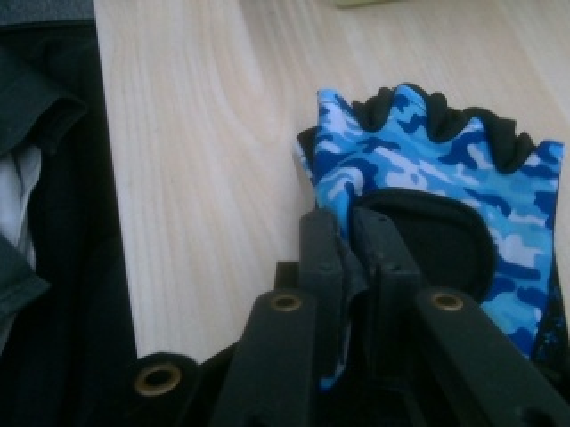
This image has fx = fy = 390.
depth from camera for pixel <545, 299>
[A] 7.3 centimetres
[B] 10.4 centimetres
[B]
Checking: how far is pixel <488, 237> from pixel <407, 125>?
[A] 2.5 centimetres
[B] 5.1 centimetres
[B]
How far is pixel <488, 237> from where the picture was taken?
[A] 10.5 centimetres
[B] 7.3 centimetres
[A]
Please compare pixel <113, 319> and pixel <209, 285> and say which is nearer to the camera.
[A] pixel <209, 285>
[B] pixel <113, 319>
[A]
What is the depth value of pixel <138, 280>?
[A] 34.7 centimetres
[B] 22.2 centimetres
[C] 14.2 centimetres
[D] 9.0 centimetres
[C]
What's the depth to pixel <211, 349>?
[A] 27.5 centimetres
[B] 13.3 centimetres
[B]
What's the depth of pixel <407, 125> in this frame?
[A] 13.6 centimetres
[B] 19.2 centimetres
[A]
